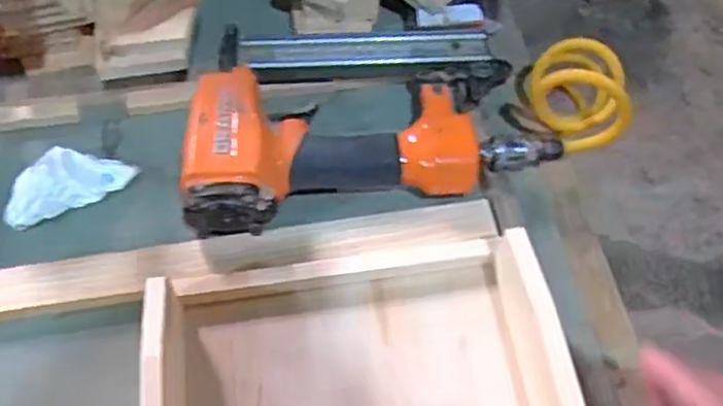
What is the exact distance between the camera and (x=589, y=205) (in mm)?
1049

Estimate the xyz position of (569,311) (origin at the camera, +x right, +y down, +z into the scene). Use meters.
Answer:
(0.137, 0.072, 0.461)

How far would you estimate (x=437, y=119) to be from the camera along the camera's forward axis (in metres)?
0.484

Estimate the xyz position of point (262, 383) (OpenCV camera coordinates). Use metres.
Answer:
(-0.061, 0.111, 0.427)

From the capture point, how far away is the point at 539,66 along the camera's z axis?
1.742ft

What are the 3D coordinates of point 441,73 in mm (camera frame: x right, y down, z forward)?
(61, -99, 531)

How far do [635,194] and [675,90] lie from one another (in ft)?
0.820

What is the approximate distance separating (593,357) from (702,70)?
928mm

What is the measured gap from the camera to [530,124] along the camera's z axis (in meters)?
0.537

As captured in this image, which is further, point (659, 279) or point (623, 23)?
point (623, 23)

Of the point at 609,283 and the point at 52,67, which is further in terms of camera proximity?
the point at 52,67

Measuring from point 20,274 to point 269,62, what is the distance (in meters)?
0.233

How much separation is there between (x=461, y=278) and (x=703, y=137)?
32.60 inches

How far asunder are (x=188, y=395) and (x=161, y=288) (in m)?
0.071

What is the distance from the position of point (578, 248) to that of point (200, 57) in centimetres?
34.0

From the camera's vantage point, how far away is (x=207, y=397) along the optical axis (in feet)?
1.385

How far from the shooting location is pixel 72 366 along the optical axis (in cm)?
44.6

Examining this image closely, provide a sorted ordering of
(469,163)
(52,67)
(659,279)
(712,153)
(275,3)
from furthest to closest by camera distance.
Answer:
1. (712,153)
2. (659,279)
3. (275,3)
4. (52,67)
5. (469,163)

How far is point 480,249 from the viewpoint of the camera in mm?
464

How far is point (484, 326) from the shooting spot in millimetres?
446

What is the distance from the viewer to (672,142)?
1.124 m

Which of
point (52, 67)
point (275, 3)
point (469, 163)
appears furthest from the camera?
point (275, 3)

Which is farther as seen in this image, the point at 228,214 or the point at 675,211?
the point at 675,211
